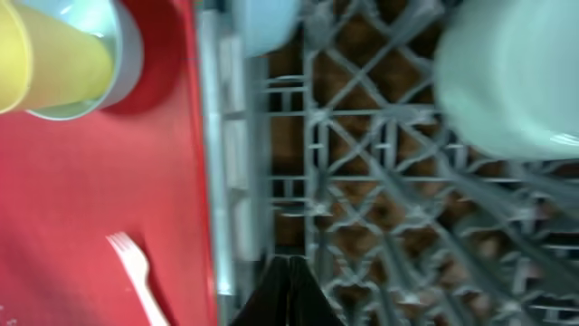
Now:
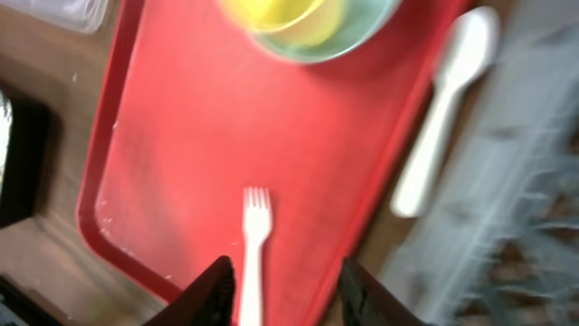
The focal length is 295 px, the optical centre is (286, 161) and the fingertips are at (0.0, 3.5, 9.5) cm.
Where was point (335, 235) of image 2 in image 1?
[200, 244]
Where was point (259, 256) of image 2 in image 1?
[149, 290]
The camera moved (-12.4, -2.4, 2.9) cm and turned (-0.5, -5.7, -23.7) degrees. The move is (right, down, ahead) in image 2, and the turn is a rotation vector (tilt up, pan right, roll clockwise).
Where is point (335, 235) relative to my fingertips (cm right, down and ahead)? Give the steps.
Same point in image 1: (200, 244)
Lens distortion: small
Corrected for the turn = (200, 244) rotated by (0.5, 5.7, 23.7) degrees = (206, 205)
Shift in x = 206 − 335 = -129 px
Pixels from centre = 206 − 286 = -80 px
Depth = (focal length × move right − pixels from centre × move ahead) ÷ shift = (295 × (-12.4) − (-80) × 2.9) ÷ (-129) = (-3658 − (-232)) ÷ (-129) = -3426 ÷ (-129) = 26.6 cm
Right of the camera = (x − centre x) × depth ÷ focal length = (335 − 286) × 26.6 ÷ 295 = 4.4 cm
Down from the camera = (y − centre y) × depth ÷ focal length = (235 − 161) × 26.6 ÷ 295 = 6.7 cm
Offset = (right, down, depth) − fingertips = (4.4, 6.7, 26.6) − (0.0, 3.5, 9.5) = (4.4, 3.2, 17.1) cm
Would the fingertips close on that exact spot? no
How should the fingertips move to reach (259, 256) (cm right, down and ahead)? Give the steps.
Same point in image 1: (149, 290)
Lens distortion: small
Corrected for the turn = (149, 290) rotated by (0.5, 5.7, 23.7) degrees = (146, 224)
Shift in x = 146 − 259 = -113 px
Pixels from centre = 146 − 286 = -140 px
Depth = (focal length × move right − pixels from centre × move ahead) ÷ shift = (295 × (-12.4) − (-140) × 2.9) ÷ (-113) = (-3658 − (-406)) ÷ (-113) = -3252 ÷ (-113) = 28.8 cm
Right of the camera = (x − centre x) × depth ÷ focal length = (259 − 286) × 28.8 ÷ 295 = -2.6 cm
Down from the camera = (y − centre y) × depth ÷ focal length = (256 − 161) × 28.8 ÷ 295 = 9.3 cm
Offset = (right, down, depth) − fingertips = (-2.6, 9.3, 28.8) − (0.0, 3.5, 9.5) = (-2.6, 5.8, 19.3) cm
Would the fingertips close on that exact spot? no
